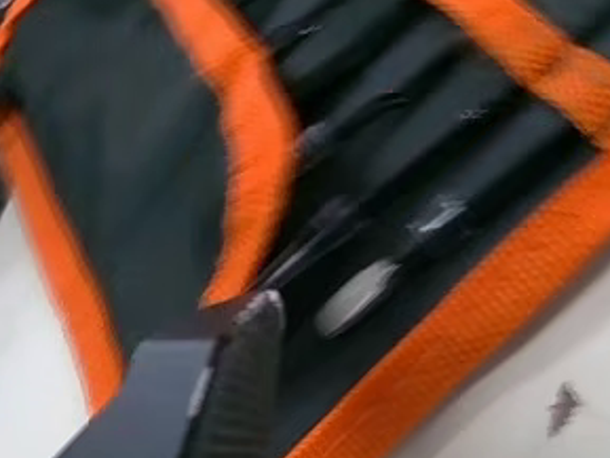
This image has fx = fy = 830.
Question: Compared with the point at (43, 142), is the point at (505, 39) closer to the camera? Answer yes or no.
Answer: Yes

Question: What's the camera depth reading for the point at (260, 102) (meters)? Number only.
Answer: 0.149

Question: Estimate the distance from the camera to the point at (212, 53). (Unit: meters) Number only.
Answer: 0.165

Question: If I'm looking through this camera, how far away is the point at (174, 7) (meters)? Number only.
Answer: 0.182

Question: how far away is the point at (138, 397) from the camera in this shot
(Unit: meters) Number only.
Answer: 0.072

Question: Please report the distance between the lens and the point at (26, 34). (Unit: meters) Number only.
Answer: 0.217

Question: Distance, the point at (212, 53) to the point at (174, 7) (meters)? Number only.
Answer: 0.023

